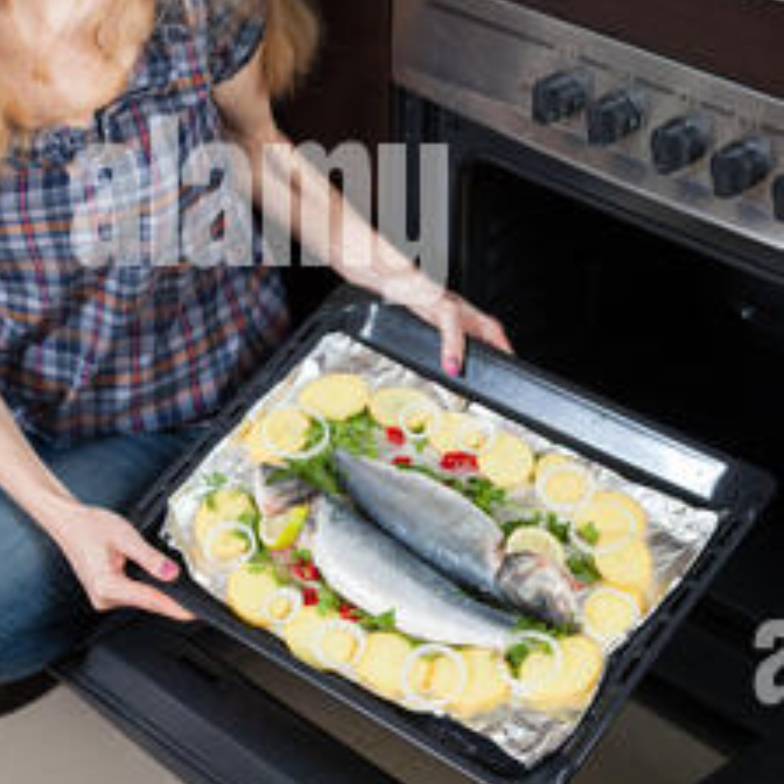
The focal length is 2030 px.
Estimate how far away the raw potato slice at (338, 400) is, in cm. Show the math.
Endpoints: (298, 396), (368, 396)
Physical size ≈ 5.8 cm
Apparent size = 368 - 298 = 70 px
Distance = focal length · physical size / apparent size = 2030 · 5.8 / 70 = 168.2 cm
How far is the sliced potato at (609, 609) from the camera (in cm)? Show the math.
Endpoints: (583, 613), (642, 613)
Physical size ≈ 4.3 cm
Apparent size = 642 - 583 = 59 px
Distance = focal length · physical size / apparent size = 2030 · 4.3 / 59 = 147.9 cm
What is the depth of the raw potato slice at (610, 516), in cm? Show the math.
Endpoints: (576, 523), (646, 523)
Physical size ≈ 5.3 cm
Apparent size = 646 - 576 = 70 px
Distance = focal length · physical size / apparent size = 2030 · 5.3 / 70 = 153.7 cm
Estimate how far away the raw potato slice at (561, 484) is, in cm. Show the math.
Endpoints: (534, 486), (594, 486)
Physical size ≈ 4.8 cm
Apparent size = 594 - 534 = 60 px
Distance = focal length · physical size / apparent size = 2030 · 4.8 / 60 = 162.4 cm
